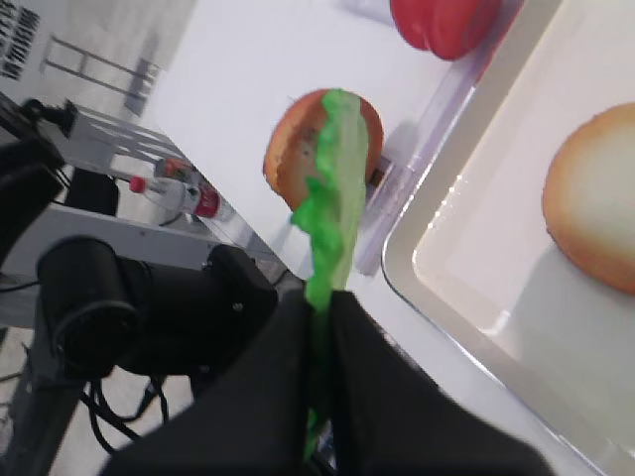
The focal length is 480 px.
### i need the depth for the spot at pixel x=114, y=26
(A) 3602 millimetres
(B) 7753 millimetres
A

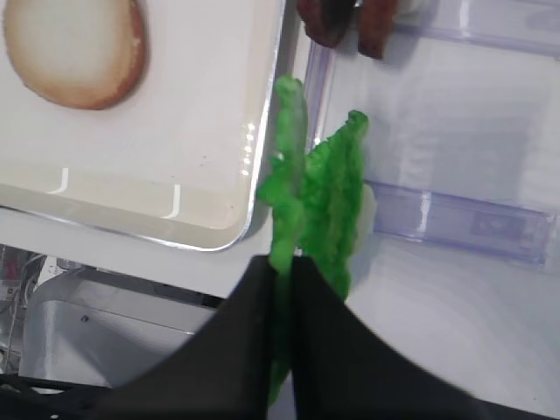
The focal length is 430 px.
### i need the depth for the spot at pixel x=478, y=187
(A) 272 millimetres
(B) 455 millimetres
A

